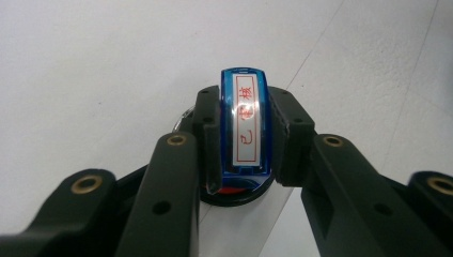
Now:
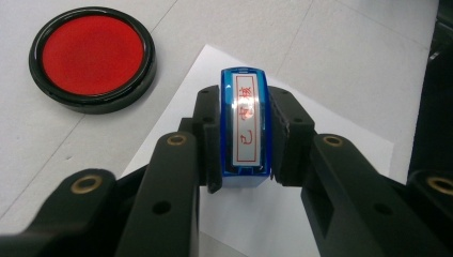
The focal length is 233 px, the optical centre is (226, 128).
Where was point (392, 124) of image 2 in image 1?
out of view
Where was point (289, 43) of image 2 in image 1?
[388, 140]
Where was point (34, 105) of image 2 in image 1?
hidden
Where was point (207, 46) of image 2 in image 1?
hidden
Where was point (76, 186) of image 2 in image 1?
on the gripper
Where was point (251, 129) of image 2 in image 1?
moved
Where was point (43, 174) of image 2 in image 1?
out of view
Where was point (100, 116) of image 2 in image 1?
[226, 208]
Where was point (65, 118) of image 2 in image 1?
hidden
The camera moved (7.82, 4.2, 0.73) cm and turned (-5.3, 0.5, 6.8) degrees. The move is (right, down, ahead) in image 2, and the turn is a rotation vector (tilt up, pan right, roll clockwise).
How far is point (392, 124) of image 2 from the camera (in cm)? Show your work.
In image 1: out of view, so can't triangulate
Estimated depth ≈ 16.5 cm
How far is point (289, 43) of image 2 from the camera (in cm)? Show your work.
In image 1: (388, 140)
Lens distortion: small
Corrected for the turn = (388, 140) rotated by (5.3, -0.5, -6.8) degrees = (385, 99)
Parallax in x = 385 - 289 = 96 px
Pixels from centre = 385 - 226 = 159 px
Depth = (focal length · move right - pixels from centre · move ahead) / parallax = (233 · 7.82 - 159 · 0.73) / 96 = (1822.06 - 116.07) / 96 = 1705.99 / 96 = 17.8 cm
